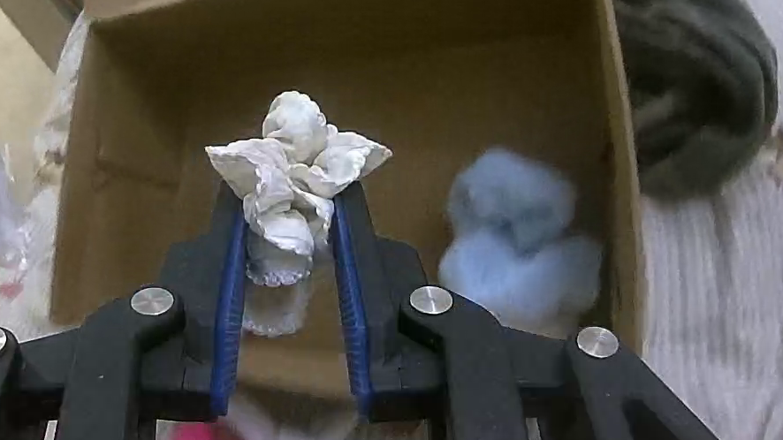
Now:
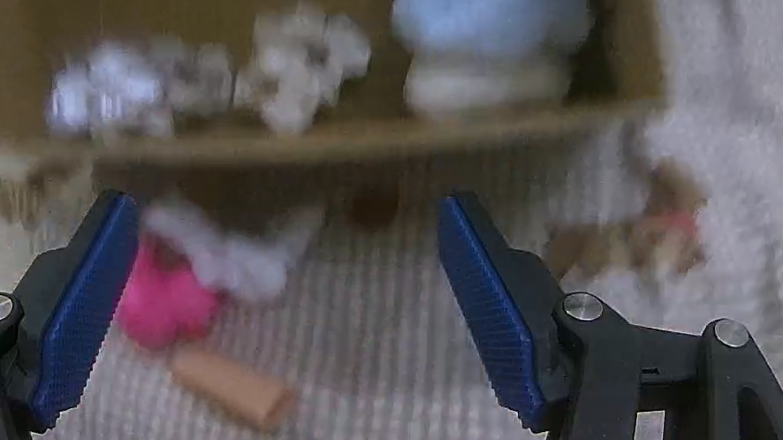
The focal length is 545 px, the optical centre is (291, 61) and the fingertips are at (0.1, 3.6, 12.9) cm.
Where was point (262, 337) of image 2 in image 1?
out of view
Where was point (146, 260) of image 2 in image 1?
[205, 435]
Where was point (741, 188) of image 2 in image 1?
[709, 413]
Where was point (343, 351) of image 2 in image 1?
out of view
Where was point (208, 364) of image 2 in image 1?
out of view
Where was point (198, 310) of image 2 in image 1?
out of view
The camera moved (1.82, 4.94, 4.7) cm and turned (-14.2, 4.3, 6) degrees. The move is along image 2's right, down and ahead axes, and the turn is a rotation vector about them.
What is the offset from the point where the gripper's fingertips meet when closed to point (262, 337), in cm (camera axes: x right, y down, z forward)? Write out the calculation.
Match in image 1: out of view, so can't triangulate
Estimated depth: about 20.4 cm
Right of the camera: about -1.2 cm
Down from the camera: about 11.4 cm
Offset = (right, down, depth) - fingertips = (-1.2, 11.4, 20.4) - (0.1, 3.6, 12.9) = (-1.3, 7.8, 7.5) cm
Would the fingertips close on that exact spot? no
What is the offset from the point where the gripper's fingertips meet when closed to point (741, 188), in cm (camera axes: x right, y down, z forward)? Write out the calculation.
Match in image 1: (709, 413)
Lens distortion: too large to triangulate
Estimated depth: about 15.1 cm
Right of the camera: about 17.2 cm
Down from the camera: about 4.9 cm
Offset = (right, down, depth) - fingertips = (17.2, 4.9, 15.1) - (0.1, 3.6, 12.9) = (17.1, 1.3, 2.2) cm
Would the fingertips close on that exact spot? no
